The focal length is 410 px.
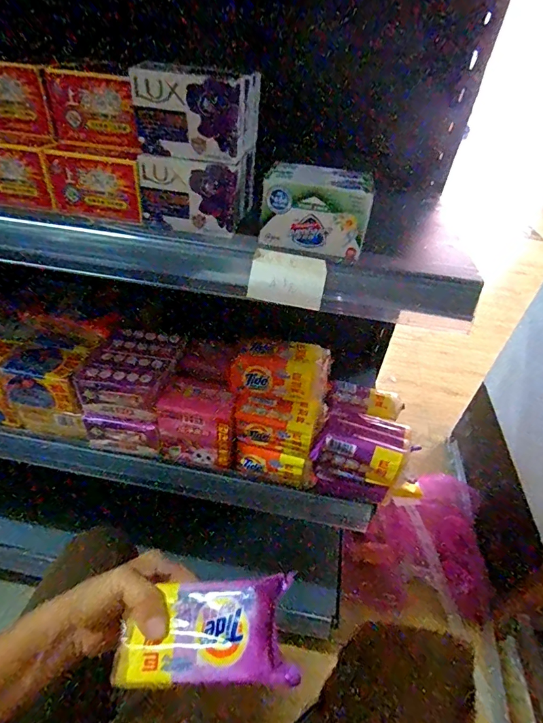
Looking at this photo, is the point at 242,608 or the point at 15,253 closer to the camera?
the point at 242,608

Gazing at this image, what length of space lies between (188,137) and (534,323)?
92.4 cm

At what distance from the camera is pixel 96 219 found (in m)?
0.40

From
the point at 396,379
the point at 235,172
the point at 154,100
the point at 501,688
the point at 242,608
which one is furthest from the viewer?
the point at 396,379

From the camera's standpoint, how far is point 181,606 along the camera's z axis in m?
0.31

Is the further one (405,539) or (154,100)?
(405,539)

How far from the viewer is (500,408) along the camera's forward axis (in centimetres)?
107.1

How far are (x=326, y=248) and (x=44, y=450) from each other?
1.849 feet

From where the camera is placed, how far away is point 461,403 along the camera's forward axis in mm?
1412

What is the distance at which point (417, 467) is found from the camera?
1.22 m

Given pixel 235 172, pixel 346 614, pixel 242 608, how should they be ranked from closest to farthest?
1. pixel 242 608
2. pixel 235 172
3. pixel 346 614

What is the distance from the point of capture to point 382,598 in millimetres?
967

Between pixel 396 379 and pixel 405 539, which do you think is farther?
pixel 396 379

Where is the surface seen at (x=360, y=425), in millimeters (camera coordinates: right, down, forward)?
(117, 84, 530)

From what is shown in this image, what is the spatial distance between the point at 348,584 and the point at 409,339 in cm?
101.2

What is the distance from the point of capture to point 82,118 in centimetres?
37.8

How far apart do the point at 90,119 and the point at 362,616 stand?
1.09 m

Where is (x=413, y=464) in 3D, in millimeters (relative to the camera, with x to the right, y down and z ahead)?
(427, 311, 1222)

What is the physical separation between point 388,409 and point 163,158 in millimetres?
479

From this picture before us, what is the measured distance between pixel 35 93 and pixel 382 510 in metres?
1.09

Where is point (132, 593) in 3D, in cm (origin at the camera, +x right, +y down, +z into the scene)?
(-10.7, 17.8, 31.1)

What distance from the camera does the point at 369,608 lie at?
0.97 meters

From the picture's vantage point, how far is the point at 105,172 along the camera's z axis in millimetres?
372
